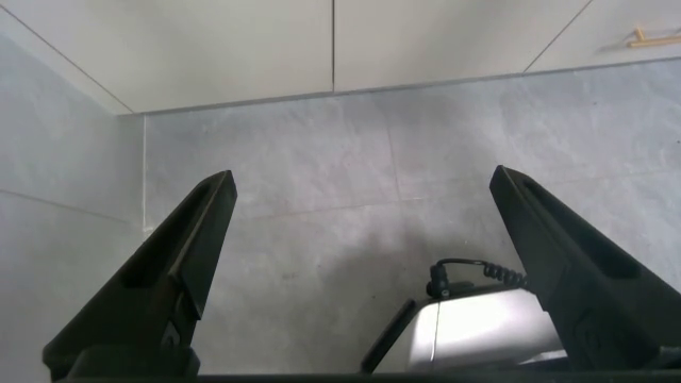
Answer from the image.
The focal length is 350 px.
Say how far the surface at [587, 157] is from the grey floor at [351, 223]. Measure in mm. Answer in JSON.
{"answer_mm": 582}

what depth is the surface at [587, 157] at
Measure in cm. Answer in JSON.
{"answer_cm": 82.2}

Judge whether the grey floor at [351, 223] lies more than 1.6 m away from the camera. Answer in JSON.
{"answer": false}

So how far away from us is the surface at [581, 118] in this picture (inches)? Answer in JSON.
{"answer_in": 33.1}

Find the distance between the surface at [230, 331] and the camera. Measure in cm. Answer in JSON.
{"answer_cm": 70.7}

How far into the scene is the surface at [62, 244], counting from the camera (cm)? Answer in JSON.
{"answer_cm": 53.0}

